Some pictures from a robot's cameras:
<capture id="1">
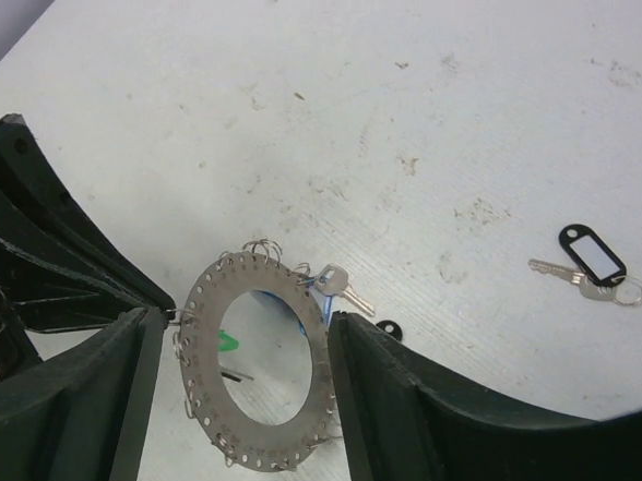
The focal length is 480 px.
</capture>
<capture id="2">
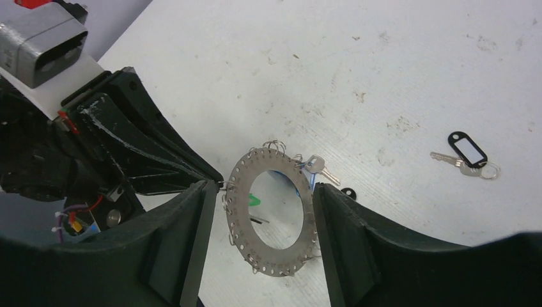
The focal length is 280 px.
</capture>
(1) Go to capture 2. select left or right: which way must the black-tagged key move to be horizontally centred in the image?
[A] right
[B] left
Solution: [B]
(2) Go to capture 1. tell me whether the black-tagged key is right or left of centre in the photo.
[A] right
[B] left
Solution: [A]
